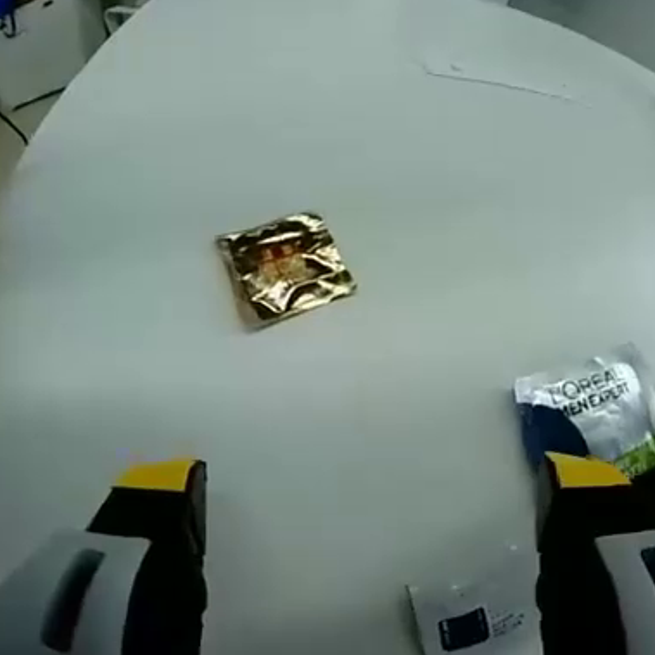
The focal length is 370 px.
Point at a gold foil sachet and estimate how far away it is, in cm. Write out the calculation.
Position in the image: (286, 265)
Edge pixels: (233, 284), (335, 247)
Span in the image = sqrt((335 - 233)^2 + (284 - 247)^2) = 109 px
Actual span: about 6.0 cm
Distance from the camera = focal length * actual span / span in the image = 370 * 6.0 / 109 = 20.4 cm
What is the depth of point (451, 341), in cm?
18.8
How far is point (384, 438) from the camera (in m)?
0.16
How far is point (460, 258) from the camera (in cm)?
21.8
